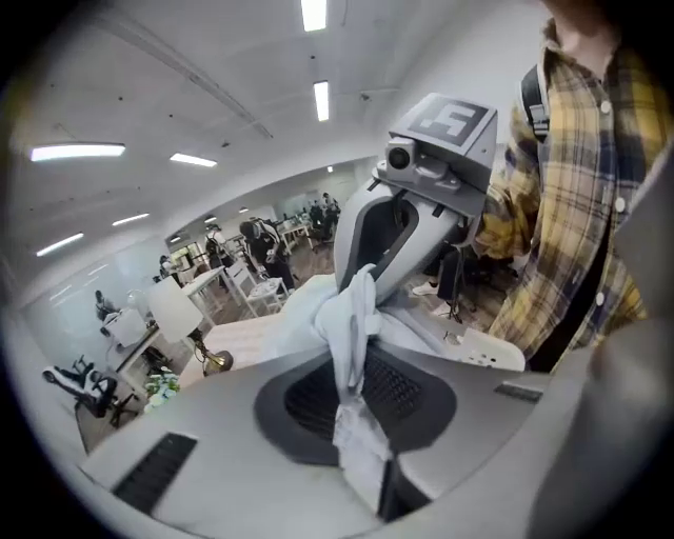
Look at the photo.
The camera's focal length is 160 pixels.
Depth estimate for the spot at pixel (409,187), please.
4.6 in.
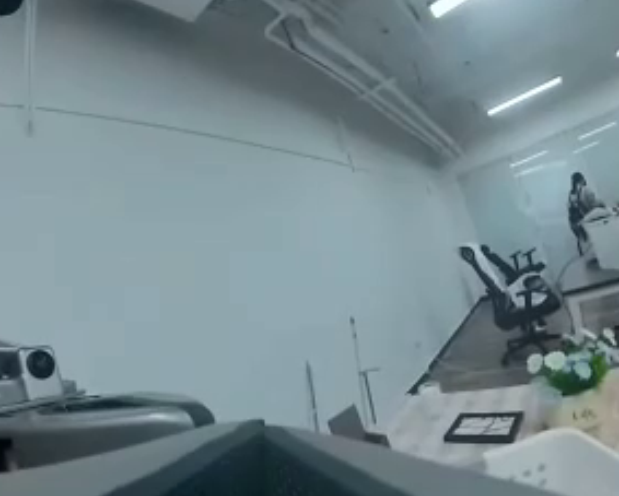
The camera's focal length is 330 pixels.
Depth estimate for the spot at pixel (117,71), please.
53.0 in.
